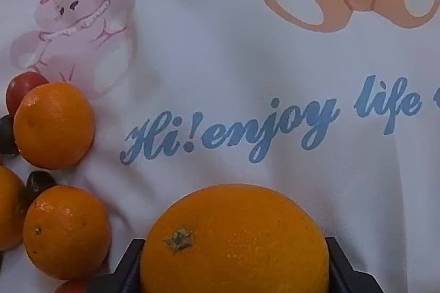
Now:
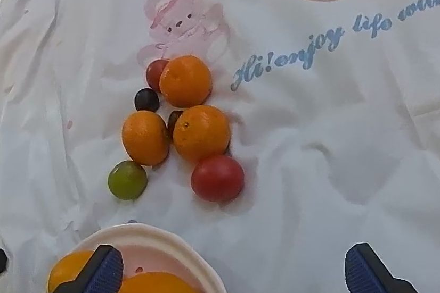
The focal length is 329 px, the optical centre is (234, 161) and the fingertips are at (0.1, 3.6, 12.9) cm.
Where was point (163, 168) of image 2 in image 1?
[19, 254]
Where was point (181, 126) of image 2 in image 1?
[31, 229]
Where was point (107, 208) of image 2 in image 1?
out of view
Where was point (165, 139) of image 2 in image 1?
[19, 215]
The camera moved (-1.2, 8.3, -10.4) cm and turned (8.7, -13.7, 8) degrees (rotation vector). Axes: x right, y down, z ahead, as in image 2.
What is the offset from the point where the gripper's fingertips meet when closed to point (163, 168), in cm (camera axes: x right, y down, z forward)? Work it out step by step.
Match in image 1: (19, 254)
Lens distortion: too large to triangulate
Estimated depth ~ 26.2 cm
Right of the camera = (x - centre x) * depth / focal length = (163 - 234) * 26.2 / 329 = -5.7 cm
Down from the camera = (y - centre y) * depth / focal length = (168 - 161) * 26.2 / 329 = 0.6 cm
From the fingertips = (right, down, depth) - fingertips = (-5.7, 0.6, 26.2) - (0.1, 3.6, 12.9) = (-5.8, -3.0, 13.3) cm
Would closing now pinch that exact spot? no
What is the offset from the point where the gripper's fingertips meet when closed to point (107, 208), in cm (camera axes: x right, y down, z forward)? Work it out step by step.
Match in image 1: out of view, so can't triangulate
Estimated depth ~ 26.8 cm
Right of the camera ~ -11.0 cm
Down from the camera ~ 4.1 cm
From the fingertips = (right, down, depth) - fingertips = (-11.0, 4.1, 26.8) - (0.1, 3.6, 12.9) = (-11.1, 0.5, 13.9) cm
Would closing now pinch that exact spot? no
